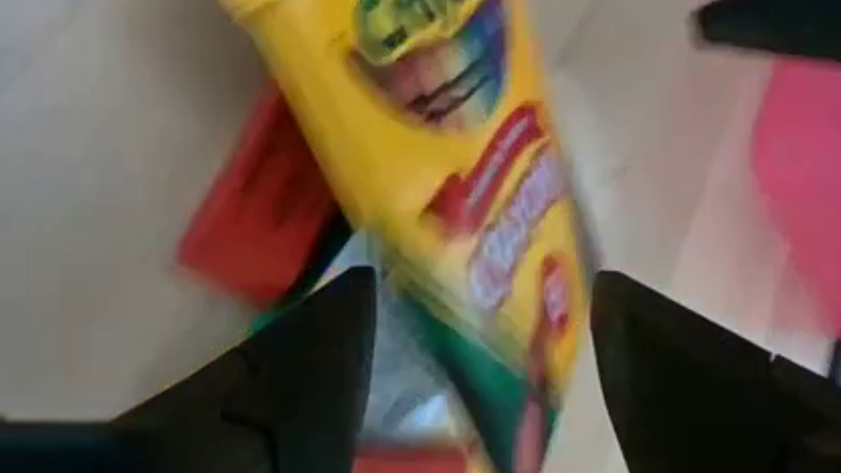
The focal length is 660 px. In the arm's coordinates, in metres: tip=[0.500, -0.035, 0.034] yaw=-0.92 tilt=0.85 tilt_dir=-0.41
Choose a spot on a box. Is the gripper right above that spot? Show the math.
Box: pixel (445, 197)
Spot straight below the gripper: (467, 295)
Gap right in the picture ≈ -0.004 m
Gap up in the picture ≈ 0.017 m
Picture right, in the arm's axes = (cos(yaw), sin(yaw)) = (cos(-0.92), sin(-0.92)) = (0.606, -0.796)
Picture up, in the arm's axes = (-sin(yaw), cos(yaw)) = (0.796, 0.606)
Move = gap right × picture right + gap up × picture up = -0.004 × (0.606, -0.796) + 0.017 × (0.796, 0.606) = (0.011, 0.013) m
New position = tip + move = (0.500, -0.035) + (0.011, 0.013) = (0.511, -0.022) m
Length of the move = √(0.011² + 0.013²) = 0.017 m
Lined up (within 0.02 m)? 0.017 < 0.02, so yes
